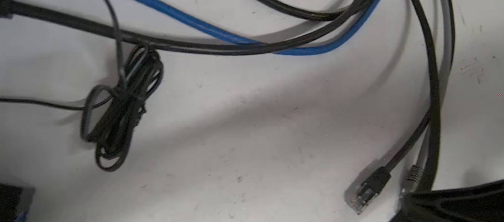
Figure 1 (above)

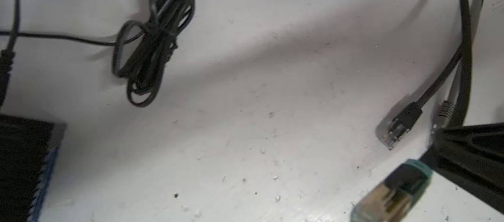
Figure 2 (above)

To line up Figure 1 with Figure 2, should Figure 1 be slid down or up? up
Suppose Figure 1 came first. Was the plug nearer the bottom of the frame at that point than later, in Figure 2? yes
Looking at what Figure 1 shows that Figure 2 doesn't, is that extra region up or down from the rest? up
